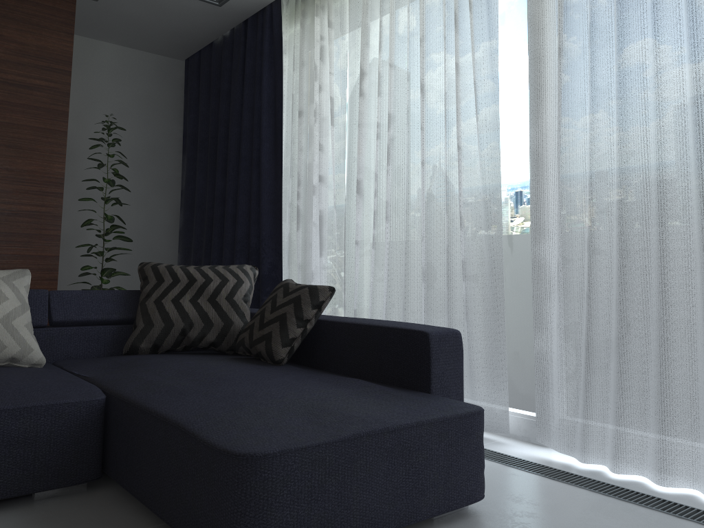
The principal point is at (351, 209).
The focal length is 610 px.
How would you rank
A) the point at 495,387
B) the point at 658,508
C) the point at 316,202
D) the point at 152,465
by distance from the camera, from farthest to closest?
the point at 316,202 → the point at 495,387 → the point at 658,508 → the point at 152,465

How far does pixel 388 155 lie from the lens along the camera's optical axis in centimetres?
320

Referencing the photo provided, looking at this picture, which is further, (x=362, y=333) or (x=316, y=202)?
(x=316, y=202)

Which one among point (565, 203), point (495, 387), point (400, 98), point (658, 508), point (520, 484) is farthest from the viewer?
point (400, 98)

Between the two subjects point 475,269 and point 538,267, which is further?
point 475,269

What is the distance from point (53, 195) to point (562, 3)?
117 inches

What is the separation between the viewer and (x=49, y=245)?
359 cm

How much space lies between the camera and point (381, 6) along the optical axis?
3.39m

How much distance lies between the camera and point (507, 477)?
2.08 m

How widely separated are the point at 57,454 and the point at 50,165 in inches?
88.7

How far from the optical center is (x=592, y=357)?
87.0 inches

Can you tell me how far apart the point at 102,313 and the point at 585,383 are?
6.90 feet

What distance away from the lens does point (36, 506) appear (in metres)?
1.77

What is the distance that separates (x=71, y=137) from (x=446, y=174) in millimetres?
3203

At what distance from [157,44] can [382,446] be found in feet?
14.0

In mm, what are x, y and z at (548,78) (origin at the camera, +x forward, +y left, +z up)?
(2473, -802, 534)

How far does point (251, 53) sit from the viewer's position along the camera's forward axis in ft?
14.4

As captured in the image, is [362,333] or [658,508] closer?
[658,508]

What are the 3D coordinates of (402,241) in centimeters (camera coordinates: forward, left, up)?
(315, -26, -17)

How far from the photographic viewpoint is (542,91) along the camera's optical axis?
8.11 ft

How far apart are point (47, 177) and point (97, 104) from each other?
1.41 meters

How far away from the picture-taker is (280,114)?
160 inches

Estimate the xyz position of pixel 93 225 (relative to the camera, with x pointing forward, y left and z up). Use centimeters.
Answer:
(475, 202, -13)
